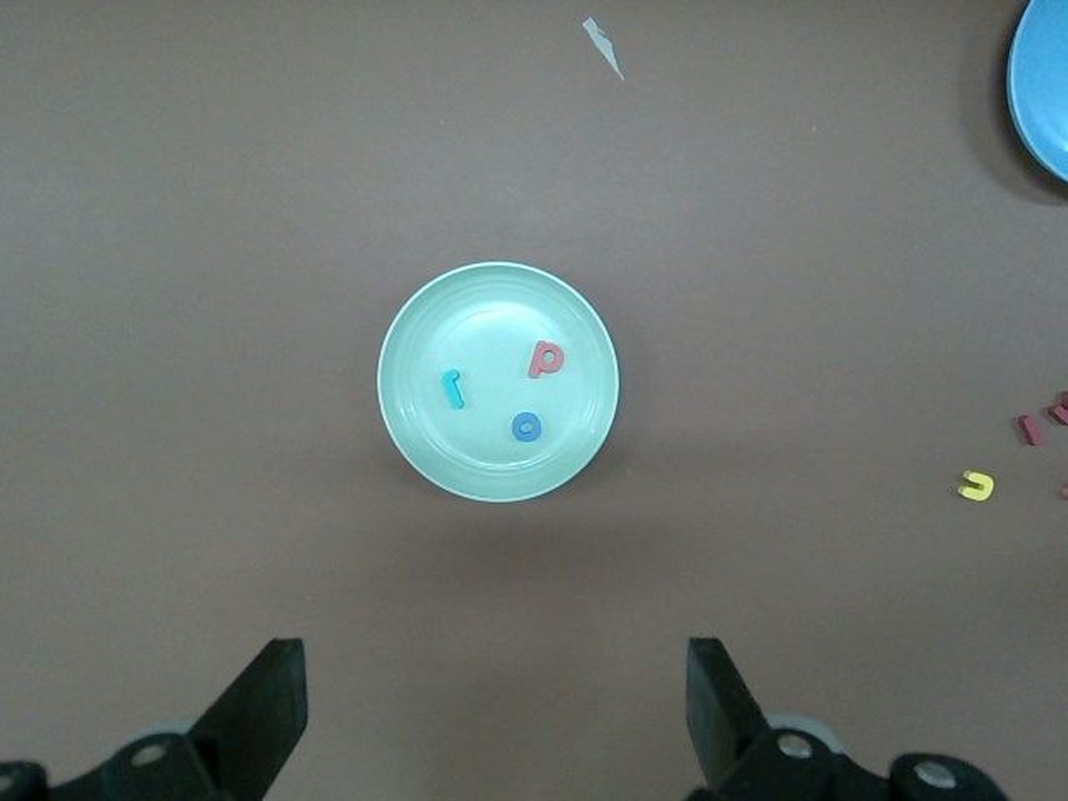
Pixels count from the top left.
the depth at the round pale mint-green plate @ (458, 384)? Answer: about 549mm
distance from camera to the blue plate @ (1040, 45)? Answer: about 503mm
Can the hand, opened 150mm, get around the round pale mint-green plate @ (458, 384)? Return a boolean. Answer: false
